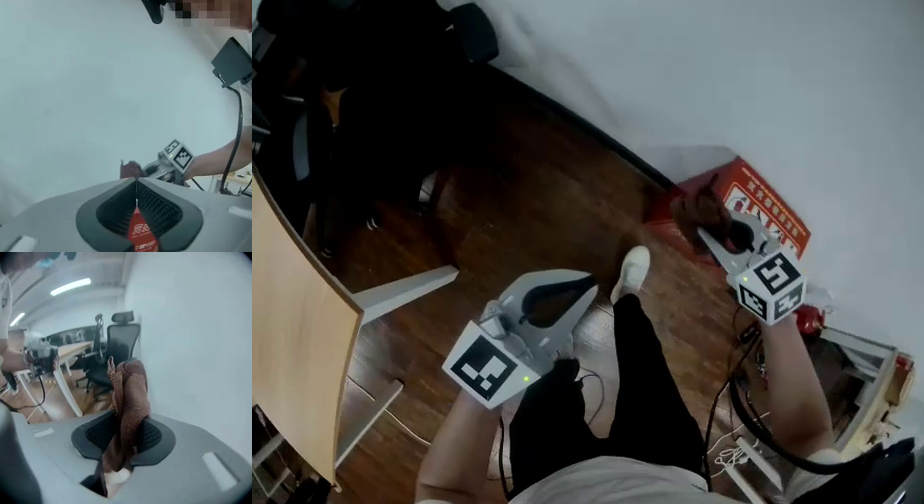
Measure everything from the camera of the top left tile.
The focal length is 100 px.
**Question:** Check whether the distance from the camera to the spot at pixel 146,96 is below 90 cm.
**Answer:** yes

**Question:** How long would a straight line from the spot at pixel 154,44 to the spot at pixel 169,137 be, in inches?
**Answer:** Straight line: 29.1 in.

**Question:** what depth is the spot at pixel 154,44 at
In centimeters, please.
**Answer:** Approximately 68.2 cm.

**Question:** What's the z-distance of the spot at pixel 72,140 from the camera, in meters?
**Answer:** Maybe 0.479 m.

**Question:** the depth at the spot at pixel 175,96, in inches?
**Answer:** Its depth is about 28.2 in.

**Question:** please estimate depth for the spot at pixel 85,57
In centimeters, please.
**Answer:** Maybe 51.9 cm.

